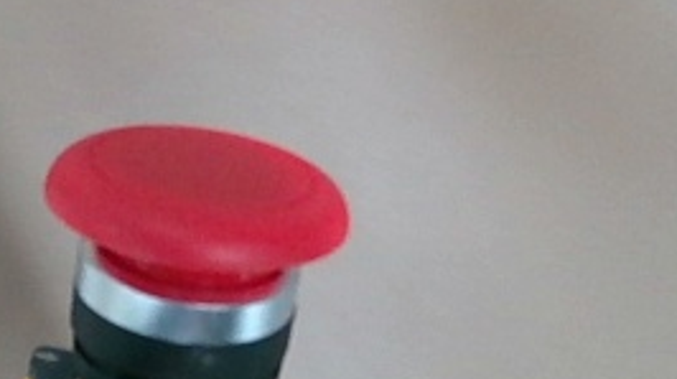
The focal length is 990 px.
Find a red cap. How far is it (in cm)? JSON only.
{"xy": [194, 212], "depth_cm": 11.9}
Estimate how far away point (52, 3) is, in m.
0.400
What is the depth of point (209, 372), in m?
0.121
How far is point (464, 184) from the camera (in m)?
0.418
